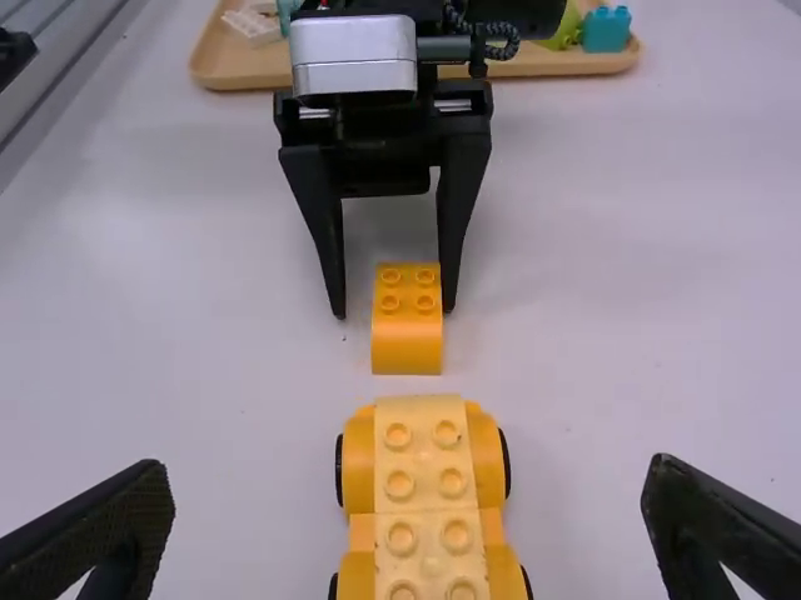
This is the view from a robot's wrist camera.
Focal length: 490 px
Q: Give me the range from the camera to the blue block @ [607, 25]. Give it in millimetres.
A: About 404 millimetres
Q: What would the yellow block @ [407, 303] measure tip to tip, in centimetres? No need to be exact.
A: About 5 centimetres
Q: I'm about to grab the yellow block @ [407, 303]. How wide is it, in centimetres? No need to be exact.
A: About 3 centimetres
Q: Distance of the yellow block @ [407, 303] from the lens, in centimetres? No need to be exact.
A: About 22 centimetres
